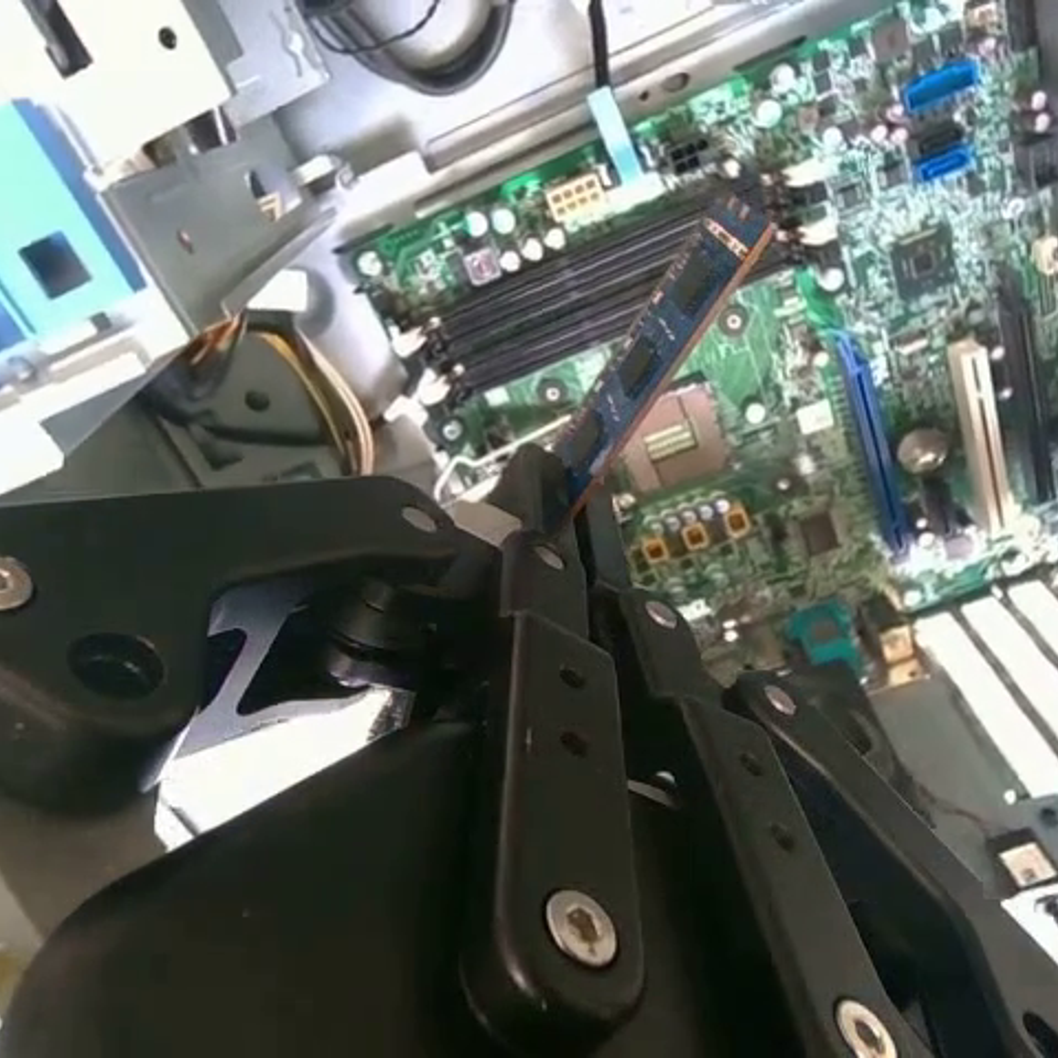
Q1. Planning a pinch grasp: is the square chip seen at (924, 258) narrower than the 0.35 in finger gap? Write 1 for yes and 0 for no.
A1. 0

